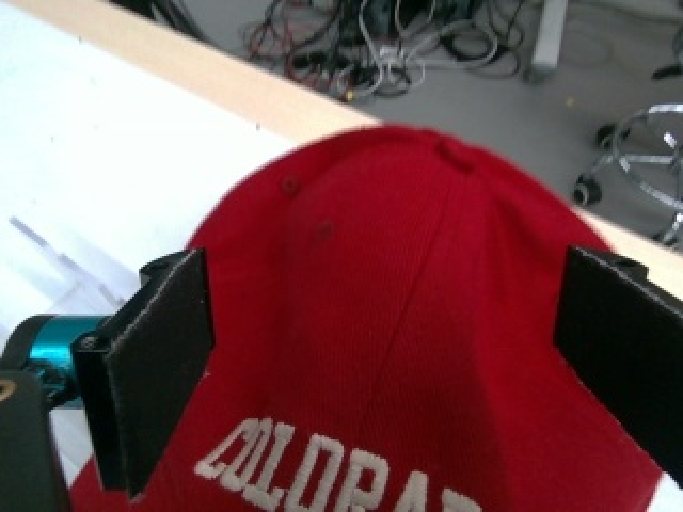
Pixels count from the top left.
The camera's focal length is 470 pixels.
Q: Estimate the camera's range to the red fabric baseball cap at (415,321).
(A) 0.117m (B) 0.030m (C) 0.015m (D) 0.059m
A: (A)
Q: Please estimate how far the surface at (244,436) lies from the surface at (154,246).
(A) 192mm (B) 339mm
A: (A)
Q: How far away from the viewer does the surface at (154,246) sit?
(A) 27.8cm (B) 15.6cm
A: (A)
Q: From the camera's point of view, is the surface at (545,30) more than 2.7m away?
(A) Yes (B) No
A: (B)
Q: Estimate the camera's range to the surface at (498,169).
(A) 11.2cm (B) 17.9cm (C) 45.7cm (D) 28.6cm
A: (B)
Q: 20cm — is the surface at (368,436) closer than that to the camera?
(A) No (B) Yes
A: (B)
